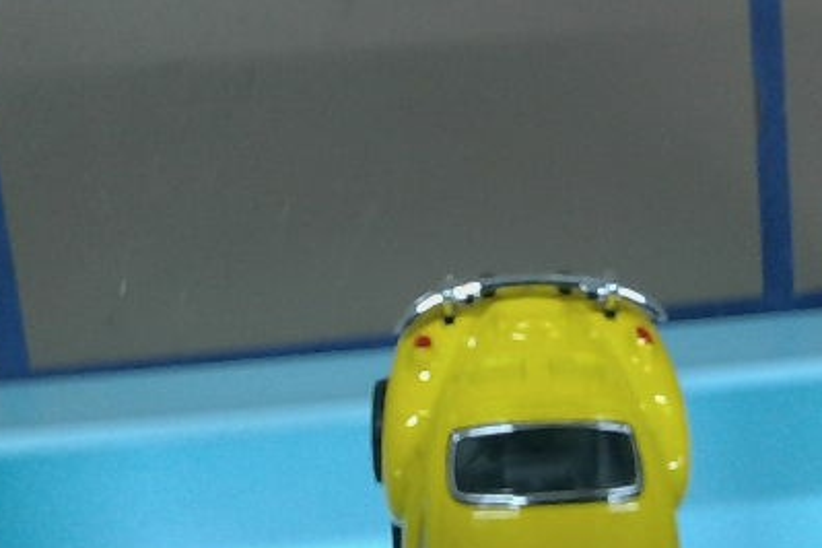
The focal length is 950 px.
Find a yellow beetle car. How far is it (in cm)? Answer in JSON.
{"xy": [530, 433], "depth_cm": 13.4}
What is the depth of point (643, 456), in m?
0.135
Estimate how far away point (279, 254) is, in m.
0.294
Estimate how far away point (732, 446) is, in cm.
30.7
